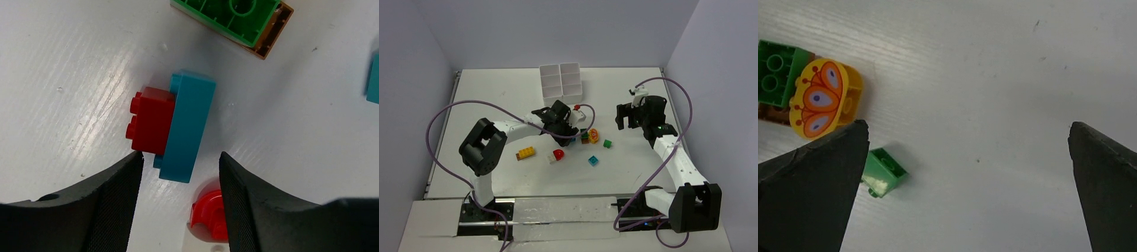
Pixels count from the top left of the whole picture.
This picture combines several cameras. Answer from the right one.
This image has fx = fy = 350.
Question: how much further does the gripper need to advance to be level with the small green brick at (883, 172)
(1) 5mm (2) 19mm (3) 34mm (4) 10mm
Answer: 3

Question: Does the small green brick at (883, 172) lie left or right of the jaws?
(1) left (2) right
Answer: 1

